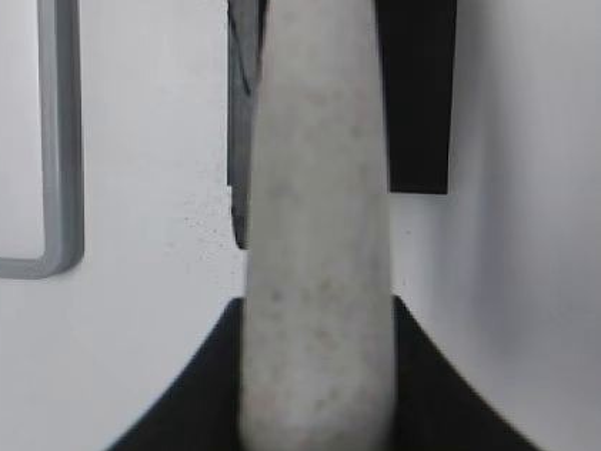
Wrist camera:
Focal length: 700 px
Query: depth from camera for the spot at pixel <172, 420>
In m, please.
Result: Roughly 0.083 m from the viewpoint.
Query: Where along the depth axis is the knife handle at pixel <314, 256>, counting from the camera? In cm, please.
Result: 8.6 cm.
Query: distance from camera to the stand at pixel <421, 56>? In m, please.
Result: Approximately 0.233 m.
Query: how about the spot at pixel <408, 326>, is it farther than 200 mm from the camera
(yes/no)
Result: No.
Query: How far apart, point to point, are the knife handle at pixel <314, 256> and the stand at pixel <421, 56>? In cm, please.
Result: Best guess: 16.4 cm.
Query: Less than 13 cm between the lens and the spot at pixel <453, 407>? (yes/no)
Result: Yes.
